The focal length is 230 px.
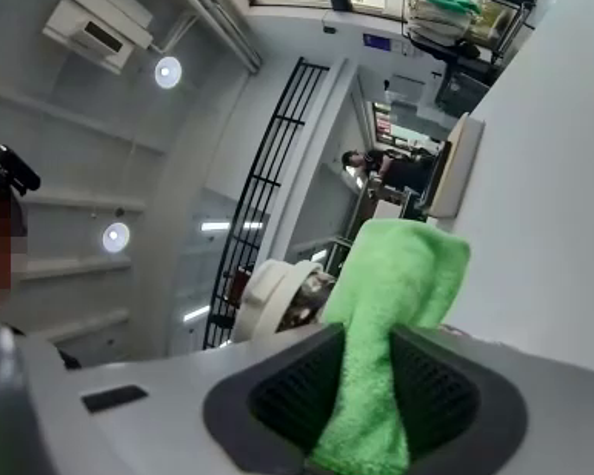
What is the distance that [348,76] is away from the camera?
3.68m

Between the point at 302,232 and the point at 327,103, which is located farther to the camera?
the point at 302,232

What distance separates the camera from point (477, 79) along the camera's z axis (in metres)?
2.13

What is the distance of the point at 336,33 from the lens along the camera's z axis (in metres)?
3.01

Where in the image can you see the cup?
[279,292]

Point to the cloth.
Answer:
(390,312)

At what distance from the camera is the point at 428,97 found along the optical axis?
3.17 meters

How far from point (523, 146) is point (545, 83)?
0.09 meters

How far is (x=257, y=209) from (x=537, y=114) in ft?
15.46

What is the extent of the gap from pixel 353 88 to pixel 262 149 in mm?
2342

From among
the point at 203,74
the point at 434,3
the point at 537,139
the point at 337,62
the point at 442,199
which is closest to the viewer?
the point at 537,139

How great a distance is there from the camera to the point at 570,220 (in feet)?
0.30

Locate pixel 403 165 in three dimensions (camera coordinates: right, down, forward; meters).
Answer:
(1.173, -0.814, 2.314)

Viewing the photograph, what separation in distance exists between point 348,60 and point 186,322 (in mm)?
7259

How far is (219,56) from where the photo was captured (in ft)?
15.27

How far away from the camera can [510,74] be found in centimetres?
24.1

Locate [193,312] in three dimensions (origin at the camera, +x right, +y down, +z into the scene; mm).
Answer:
(-2830, 2011, 6291)

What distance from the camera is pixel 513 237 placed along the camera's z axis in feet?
0.56

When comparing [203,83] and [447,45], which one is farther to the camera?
[203,83]
